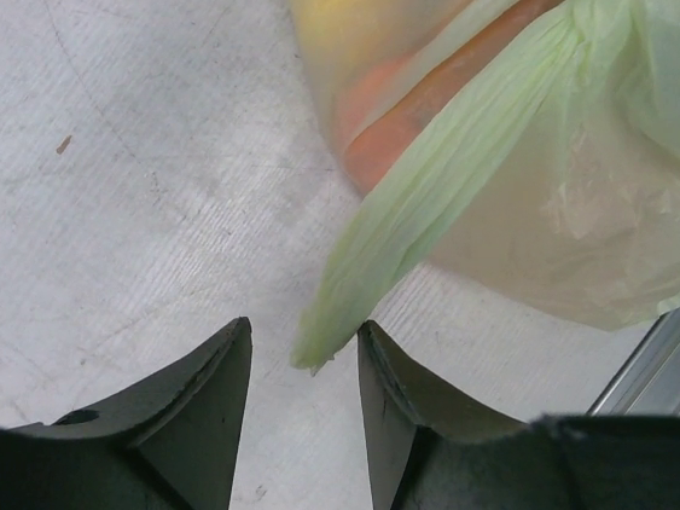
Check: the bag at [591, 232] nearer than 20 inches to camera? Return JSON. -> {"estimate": true}
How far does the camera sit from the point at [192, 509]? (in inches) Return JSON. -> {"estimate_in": 3.3}
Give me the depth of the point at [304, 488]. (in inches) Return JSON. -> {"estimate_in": 11.1}
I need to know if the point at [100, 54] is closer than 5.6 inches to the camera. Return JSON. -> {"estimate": false}
